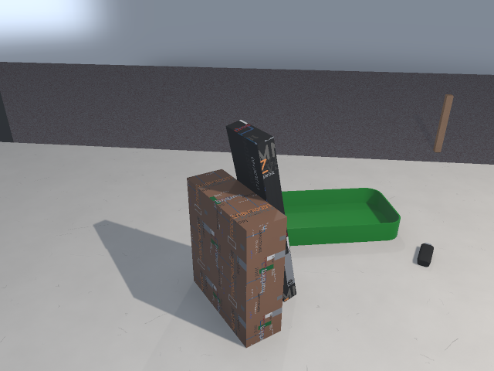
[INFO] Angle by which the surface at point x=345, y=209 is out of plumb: 90 deg
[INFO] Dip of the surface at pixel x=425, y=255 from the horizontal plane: 1 deg
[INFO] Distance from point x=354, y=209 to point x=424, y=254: 130mm
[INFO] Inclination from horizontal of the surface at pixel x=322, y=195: 90 deg
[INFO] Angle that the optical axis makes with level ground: 27 deg
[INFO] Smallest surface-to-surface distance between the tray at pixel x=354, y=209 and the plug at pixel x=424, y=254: 33mm
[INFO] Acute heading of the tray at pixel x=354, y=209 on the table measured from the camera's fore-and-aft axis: 84 deg
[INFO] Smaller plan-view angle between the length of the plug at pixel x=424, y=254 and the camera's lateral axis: 62 deg
